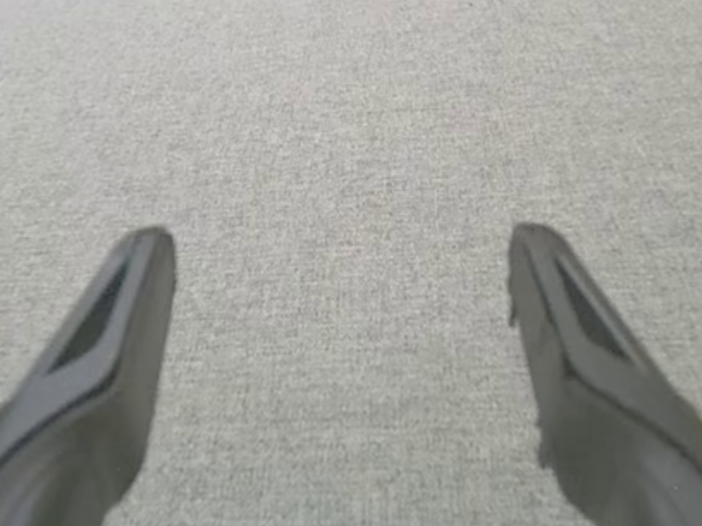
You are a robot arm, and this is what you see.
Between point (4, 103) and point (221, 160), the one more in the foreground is point (221, 160).
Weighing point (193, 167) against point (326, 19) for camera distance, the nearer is point (193, 167).
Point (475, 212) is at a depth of 0.231 m.
